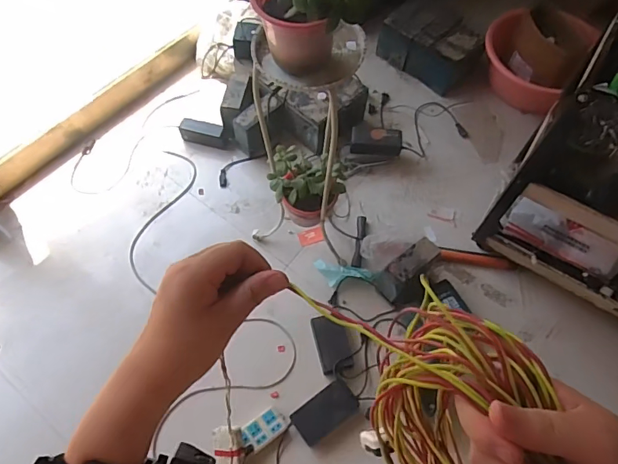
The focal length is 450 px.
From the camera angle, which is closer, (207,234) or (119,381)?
(119,381)

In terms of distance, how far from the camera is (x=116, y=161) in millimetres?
1565

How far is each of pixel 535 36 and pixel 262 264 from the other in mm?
1622

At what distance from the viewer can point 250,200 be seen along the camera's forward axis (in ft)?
5.029

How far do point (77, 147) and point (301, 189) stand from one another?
89.0 centimetres

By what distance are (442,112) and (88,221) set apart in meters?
1.296

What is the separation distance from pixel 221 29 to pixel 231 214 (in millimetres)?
675

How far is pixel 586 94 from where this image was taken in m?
0.859

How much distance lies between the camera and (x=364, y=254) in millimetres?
1384

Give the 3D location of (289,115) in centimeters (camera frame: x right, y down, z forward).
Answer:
(-6.7, -40.4, 157.2)

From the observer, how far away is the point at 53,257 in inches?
56.43

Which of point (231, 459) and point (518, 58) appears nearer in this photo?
point (231, 459)

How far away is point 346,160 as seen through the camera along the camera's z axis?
155.6 cm

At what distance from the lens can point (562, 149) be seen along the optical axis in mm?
1072

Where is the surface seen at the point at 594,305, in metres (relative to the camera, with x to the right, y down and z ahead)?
(0.802, 0.208, 1.277)

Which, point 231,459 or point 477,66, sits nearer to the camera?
point 231,459

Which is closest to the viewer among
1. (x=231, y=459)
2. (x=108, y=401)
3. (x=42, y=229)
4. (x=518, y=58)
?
(x=108, y=401)

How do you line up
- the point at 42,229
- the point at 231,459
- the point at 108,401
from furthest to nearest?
the point at 42,229, the point at 231,459, the point at 108,401

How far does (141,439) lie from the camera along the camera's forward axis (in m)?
0.284

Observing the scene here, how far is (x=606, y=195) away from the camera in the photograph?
1.069 m

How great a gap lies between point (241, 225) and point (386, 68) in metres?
0.843

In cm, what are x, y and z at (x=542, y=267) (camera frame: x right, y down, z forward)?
(68.1, 10.4, 132.2)

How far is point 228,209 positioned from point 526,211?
0.917m
